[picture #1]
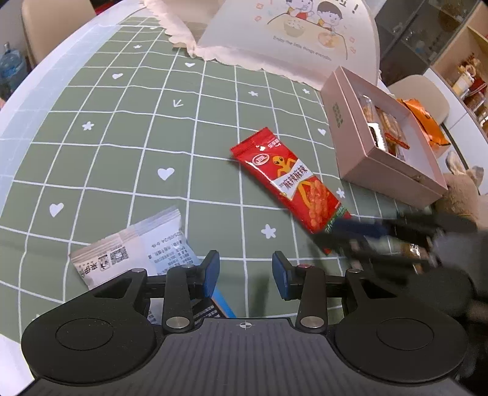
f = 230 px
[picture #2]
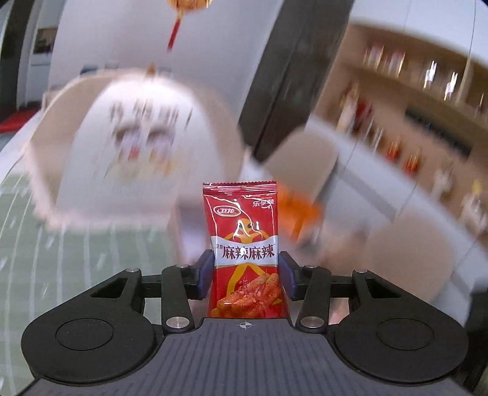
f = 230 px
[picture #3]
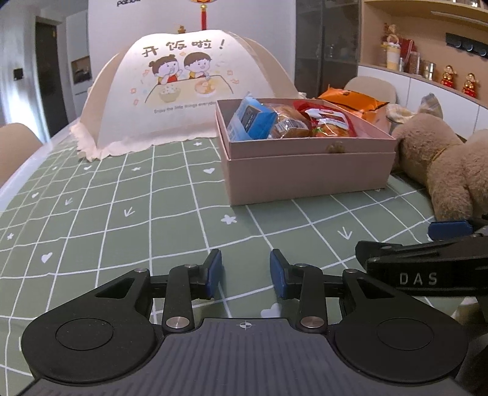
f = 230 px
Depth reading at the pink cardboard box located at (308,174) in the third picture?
22.4 centimeters

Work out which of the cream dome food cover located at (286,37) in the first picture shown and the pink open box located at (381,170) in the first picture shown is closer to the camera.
the pink open box

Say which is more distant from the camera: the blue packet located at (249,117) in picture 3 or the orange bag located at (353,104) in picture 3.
the orange bag

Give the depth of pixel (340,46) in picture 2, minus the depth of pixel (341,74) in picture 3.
-20.1 centimeters

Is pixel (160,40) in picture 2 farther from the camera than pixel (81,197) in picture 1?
yes

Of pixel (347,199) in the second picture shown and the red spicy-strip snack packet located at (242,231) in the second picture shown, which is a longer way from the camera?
pixel (347,199) in the second picture shown

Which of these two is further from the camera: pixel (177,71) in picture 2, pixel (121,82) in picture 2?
pixel (177,71) in picture 2

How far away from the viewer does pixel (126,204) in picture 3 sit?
23.3 centimeters

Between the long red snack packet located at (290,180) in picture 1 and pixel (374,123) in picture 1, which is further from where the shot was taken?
pixel (374,123) in picture 1

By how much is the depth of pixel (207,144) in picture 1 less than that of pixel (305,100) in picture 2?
125.8 centimeters

